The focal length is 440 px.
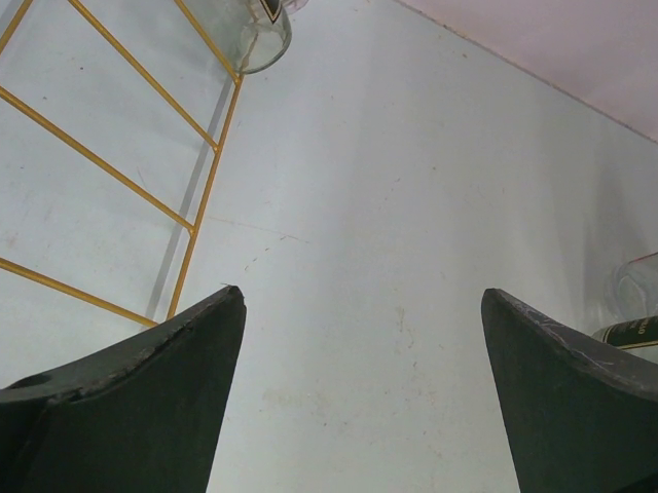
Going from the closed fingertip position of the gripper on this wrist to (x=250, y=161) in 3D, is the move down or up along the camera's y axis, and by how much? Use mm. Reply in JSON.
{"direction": "up", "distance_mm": 100}

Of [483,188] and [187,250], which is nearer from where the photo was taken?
[187,250]

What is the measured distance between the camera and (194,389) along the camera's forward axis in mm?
111

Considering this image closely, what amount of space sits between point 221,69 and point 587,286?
51.0cm

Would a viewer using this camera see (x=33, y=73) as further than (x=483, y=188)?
No

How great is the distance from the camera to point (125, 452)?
0.081 metres

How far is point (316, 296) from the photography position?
0.413m

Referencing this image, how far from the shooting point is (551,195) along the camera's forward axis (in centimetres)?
58.1

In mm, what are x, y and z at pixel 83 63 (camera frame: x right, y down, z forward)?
(-218, -164, 412)

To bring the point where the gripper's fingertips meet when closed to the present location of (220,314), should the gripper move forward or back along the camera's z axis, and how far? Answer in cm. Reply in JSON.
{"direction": "back", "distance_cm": 1.9}

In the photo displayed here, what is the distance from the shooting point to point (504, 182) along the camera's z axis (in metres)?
0.556

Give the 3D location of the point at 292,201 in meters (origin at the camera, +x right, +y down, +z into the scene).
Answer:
(-0.035, -0.044, 0.437)

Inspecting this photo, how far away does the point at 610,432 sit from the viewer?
0.224 ft

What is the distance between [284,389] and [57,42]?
1.199ft

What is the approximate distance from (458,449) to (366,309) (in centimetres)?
15.8

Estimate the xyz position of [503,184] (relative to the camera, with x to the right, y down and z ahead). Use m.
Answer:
(0.226, -0.080, 0.554)

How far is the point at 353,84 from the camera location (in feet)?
1.704

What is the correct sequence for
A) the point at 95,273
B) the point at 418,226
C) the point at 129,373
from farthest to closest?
the point at 418,226 > the point at 95,273 > the point at 129,373

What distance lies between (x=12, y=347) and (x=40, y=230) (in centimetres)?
8.8

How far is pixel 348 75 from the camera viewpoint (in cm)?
52.2

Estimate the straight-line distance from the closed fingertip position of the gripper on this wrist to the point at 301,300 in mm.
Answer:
261

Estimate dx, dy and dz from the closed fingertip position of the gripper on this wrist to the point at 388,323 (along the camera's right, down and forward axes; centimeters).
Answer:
(4.8, 5.7, 27.9)

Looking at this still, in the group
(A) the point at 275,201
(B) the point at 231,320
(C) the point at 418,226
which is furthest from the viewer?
(C) the point at 418,226

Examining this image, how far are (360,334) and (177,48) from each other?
33.4 cm

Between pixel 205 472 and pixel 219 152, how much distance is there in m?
0.346

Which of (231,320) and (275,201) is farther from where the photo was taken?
(275,201)

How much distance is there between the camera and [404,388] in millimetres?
411
